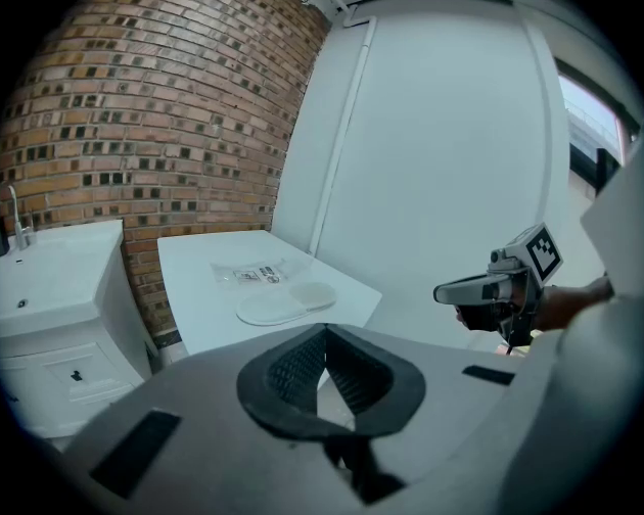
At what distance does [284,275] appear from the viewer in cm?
54.2

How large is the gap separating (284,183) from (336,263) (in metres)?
0.606

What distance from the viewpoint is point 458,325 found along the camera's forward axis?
1.589 feet

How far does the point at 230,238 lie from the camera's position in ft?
2.300

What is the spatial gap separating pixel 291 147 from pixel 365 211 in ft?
2.116

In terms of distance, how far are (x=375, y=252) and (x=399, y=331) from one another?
15.26 inches

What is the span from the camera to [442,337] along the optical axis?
0.528 m

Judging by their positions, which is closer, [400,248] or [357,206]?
[400,248]

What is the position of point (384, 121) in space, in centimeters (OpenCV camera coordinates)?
(28.1, -60.7, 51.9)

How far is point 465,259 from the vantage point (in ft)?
1.491

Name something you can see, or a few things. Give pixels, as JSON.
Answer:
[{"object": "window", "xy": [593, 112]}]

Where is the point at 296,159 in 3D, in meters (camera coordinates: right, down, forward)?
(-0.152, -0.588, 0.828)

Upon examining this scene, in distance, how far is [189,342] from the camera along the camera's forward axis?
0.717 feet

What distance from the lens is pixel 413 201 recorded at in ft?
1.756

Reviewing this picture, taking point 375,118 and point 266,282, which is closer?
point 266,282

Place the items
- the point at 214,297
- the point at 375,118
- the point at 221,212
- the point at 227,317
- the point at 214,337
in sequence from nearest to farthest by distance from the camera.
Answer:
the point at 214,337
the point at 227,317
the point at 214,297
the point at 375,118
the point at 221,212

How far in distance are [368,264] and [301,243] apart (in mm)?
413

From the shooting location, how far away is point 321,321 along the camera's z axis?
1.266ft
